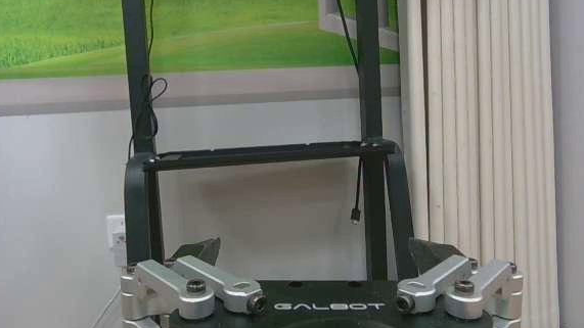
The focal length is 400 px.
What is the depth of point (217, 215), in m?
1.021
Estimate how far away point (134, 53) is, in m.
0.829
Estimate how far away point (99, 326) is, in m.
1.000
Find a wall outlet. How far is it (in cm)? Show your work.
Position in the image: (115, 222)
Edges: (115, 214), (117, 265)
Apparent span = sqrt((117 - 115)^2 + (265 - 214)^2) = 51 px
Physical span ≈ 12.4 cm
Distance = focal length * physical span / apparent span = 400 * 12.4 / 51 = 97.3 cm
